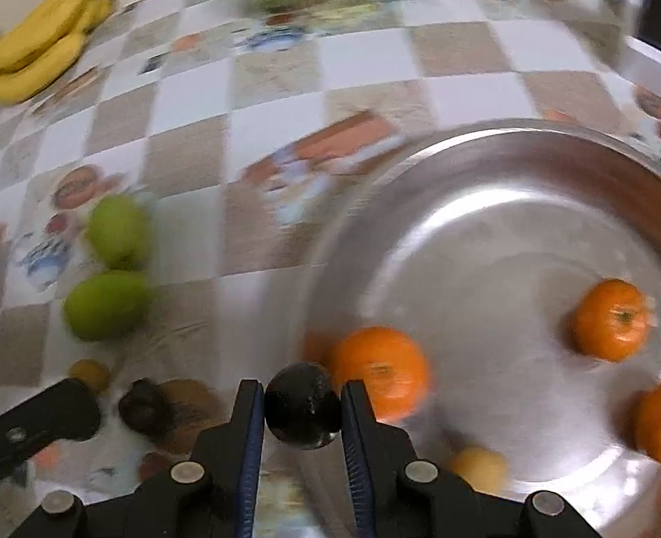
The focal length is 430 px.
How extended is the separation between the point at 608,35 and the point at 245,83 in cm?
29.5

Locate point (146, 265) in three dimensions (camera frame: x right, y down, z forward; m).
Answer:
(-0.112, -0.003, 0.242)

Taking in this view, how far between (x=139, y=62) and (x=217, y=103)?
0.129 meters

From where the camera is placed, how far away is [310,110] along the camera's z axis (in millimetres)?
262

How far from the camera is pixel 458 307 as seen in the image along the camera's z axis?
196 millimetres

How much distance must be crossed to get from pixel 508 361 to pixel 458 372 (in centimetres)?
2.5

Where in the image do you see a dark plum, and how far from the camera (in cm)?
(303, 416), 11.7 cm

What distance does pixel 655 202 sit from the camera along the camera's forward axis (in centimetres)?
17.3

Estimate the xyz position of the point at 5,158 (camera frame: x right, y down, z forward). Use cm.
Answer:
(-33.4, -12.0, 33.3)

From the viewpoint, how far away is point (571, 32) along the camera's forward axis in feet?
0.833

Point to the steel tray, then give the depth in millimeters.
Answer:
(506,197), 208 millimeters

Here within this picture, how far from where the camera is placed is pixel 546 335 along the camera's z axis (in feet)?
0.599

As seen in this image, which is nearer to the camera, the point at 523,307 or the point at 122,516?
the point at 122,516

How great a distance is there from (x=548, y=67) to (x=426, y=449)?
0.839 feet

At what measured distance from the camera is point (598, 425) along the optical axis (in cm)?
16.1

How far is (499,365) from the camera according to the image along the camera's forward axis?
0.182 m

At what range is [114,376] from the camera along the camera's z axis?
0.217 metres

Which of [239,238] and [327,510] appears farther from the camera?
[239,238]

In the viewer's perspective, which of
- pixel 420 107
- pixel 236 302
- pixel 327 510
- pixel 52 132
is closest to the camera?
pixel 327 510
